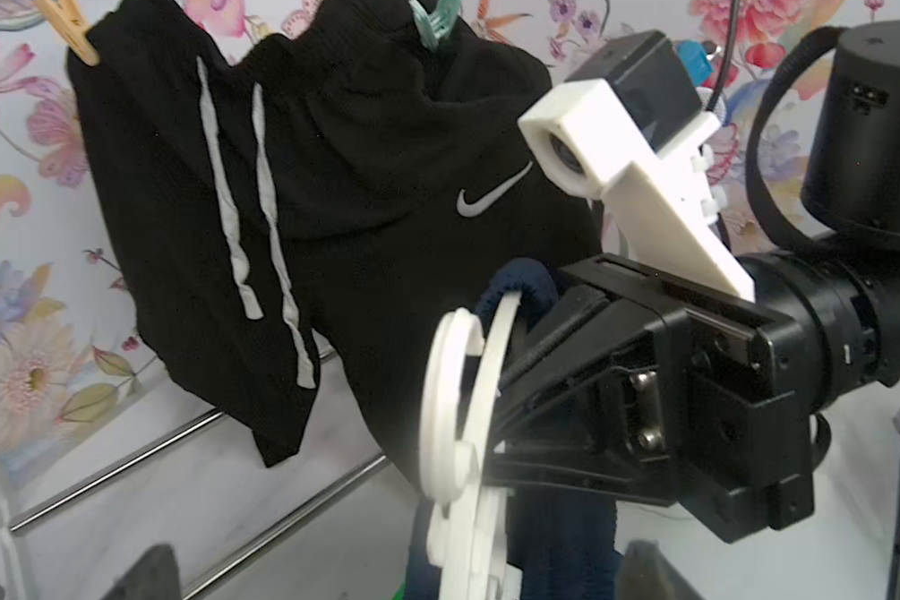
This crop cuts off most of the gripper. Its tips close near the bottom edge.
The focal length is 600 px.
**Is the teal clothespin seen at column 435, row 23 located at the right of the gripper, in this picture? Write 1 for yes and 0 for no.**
1

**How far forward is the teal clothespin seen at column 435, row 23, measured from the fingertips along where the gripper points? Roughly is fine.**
34 cm.

